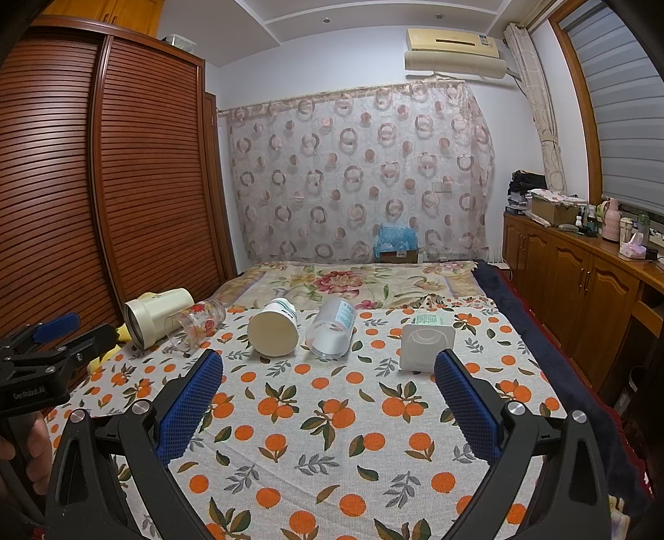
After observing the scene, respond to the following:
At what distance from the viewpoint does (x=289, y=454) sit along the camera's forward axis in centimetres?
19.6

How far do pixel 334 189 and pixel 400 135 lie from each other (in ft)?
2.413

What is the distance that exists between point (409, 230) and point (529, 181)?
1140mm

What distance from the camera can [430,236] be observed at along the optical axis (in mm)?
2088

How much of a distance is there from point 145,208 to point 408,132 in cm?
194.6

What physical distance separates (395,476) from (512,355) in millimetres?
230

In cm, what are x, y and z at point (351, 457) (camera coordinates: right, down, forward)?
(1.8, 16.6, 18.8)

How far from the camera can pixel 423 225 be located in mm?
2085

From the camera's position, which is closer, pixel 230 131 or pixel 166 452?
pixel 166 452

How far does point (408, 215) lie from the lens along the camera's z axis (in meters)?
2.105

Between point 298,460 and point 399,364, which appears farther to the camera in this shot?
point 399,364

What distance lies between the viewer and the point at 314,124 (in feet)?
6.579

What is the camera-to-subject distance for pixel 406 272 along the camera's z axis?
1.395m

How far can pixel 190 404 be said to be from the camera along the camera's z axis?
7.6cm

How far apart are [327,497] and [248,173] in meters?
2.472

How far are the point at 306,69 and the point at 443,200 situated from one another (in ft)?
5.591

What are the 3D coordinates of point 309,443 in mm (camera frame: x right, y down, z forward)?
(-20, 163, 208)

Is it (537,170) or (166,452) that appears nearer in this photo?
(166,452)

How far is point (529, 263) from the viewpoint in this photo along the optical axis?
151.3 centimetres

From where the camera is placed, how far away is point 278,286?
1.326m

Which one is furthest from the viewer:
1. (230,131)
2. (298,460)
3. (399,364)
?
(230,131)

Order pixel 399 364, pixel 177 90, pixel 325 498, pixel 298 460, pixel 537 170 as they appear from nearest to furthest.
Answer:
pixel 325 498
pixel 298 460
pixel 399 364
pixel 177 90
pixel 537 170

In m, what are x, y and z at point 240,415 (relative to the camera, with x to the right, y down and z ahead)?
(-0.101, 0.160, 0.244)
